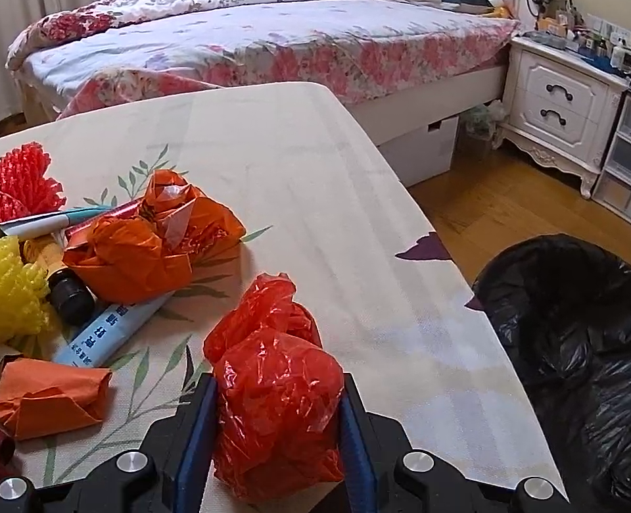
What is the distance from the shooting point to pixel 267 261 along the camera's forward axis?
20.7 cm

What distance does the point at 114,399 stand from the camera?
0.470ft

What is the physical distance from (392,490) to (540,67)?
1807 mm

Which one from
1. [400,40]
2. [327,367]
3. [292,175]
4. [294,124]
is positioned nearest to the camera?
[327,367]

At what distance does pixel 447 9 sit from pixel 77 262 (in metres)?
1.87

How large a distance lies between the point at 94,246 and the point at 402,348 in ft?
0.47

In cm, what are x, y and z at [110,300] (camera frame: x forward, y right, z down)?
(16.9, -9.4, 1.9)

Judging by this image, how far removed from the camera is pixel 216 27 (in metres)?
0.86

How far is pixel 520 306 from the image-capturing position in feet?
1.05

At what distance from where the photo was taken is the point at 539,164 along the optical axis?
159.3 cm

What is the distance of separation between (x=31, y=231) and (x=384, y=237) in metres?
0.19

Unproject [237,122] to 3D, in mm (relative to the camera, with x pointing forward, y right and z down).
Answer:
(346, -68, -121)

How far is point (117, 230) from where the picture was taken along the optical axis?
0.16 metres

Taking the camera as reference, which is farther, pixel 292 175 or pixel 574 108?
pixel 574 108

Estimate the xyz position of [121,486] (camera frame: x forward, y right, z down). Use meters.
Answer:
(0.061, -0.036, 0.043)

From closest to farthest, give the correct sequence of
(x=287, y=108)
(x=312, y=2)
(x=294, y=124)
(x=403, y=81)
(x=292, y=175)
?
(x=292, y=175) < (x=294, y=124) < (x=287, y=108) < (x=403, y=81) < (x=312, y=2)

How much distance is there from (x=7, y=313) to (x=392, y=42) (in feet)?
3.52

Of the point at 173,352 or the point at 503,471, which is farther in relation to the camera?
the point at 173,352

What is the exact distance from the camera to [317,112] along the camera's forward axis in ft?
1.18

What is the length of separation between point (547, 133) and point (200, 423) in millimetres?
1846

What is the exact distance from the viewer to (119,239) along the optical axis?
0.16 m

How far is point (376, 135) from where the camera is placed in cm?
113.2

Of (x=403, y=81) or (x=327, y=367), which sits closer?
(x=327, y=367)
